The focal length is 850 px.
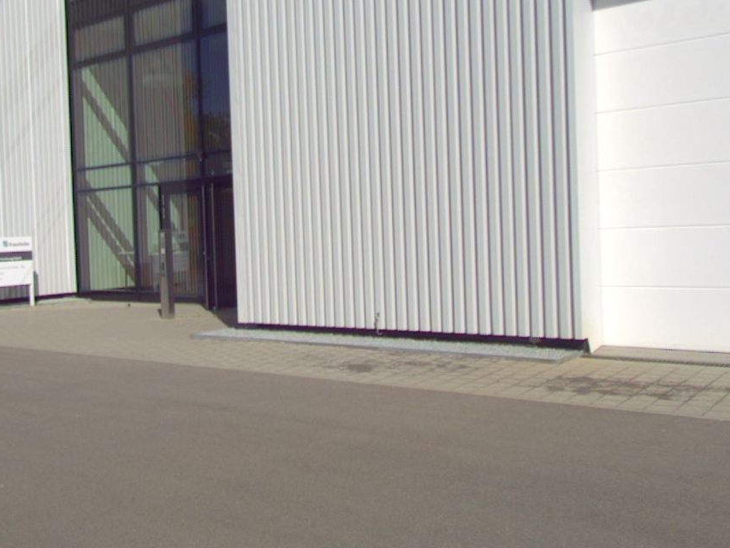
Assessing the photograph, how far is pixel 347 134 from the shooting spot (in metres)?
10.7

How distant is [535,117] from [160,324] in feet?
24.7

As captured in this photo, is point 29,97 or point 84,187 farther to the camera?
point 84,187

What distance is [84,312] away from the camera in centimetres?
1683

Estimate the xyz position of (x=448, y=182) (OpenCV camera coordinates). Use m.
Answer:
(0.92, -1.00, 9.93)

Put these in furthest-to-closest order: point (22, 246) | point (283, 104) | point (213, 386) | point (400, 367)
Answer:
1. point (22, 246)
2. point (283, 104)
3. point (400, 367)
4. point (213, 386)

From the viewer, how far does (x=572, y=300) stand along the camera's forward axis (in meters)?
9.31

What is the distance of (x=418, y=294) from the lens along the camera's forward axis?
10.2 metres

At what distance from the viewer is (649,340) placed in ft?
31.5

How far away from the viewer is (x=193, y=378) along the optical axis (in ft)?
28.7

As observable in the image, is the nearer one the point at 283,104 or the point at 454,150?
the point at 454,150

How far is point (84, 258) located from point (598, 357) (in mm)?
13741

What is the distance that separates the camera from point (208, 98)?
1686cm

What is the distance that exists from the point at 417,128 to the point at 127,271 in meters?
12.7

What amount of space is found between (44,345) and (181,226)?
8.04 m

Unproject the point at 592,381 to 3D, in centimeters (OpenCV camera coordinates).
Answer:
(196, 91, 801)

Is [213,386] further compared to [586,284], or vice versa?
[586,284]

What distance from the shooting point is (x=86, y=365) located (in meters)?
9.92

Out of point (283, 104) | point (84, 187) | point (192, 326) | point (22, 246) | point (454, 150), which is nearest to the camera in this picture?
point (454, 150)

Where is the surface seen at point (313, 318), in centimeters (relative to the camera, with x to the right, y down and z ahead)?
(-67, 55, 1108)

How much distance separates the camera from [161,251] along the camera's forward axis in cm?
1765

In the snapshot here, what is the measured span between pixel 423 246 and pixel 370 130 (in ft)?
4.96

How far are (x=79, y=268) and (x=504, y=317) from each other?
1276 centimetres
